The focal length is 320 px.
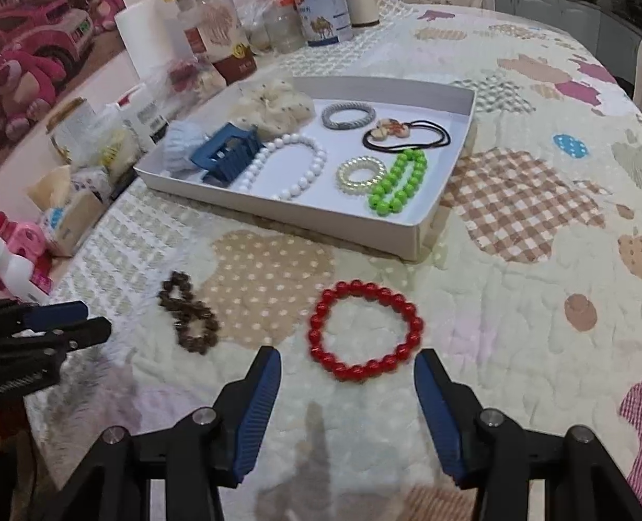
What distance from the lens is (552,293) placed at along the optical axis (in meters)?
0.16

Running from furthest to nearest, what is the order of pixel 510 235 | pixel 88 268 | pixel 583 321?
pixel 88 268
pixel 510 235
pixel 583 321

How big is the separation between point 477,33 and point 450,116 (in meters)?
0.41

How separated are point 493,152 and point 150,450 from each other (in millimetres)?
312

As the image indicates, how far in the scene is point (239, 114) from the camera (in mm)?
338

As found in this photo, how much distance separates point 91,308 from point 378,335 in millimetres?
278

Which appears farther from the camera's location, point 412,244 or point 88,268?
point 88,268

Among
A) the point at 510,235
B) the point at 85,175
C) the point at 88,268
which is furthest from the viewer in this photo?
the point at 85,175

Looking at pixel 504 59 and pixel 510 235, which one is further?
pixel 504 59

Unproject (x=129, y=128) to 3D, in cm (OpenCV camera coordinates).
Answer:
(-27.9, -19.2, 37.4)

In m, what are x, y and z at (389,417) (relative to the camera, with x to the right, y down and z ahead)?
(0.035, 0.083, 0.151)

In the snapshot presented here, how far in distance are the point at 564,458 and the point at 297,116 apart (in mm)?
358

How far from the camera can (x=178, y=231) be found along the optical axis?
0.944 ft

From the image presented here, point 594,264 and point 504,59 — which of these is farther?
point 504,59

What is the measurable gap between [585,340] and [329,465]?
6.61 inches

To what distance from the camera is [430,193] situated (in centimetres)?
23.4

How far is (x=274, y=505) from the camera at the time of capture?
0.441 feet

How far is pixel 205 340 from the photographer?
203mm

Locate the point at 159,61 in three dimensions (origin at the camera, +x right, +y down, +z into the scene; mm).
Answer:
(-299, -361, 446)

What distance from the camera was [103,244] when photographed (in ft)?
1.04

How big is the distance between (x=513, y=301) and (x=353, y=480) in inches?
5.49

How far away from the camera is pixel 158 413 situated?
0.18 m

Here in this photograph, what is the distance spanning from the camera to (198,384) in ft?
0.62
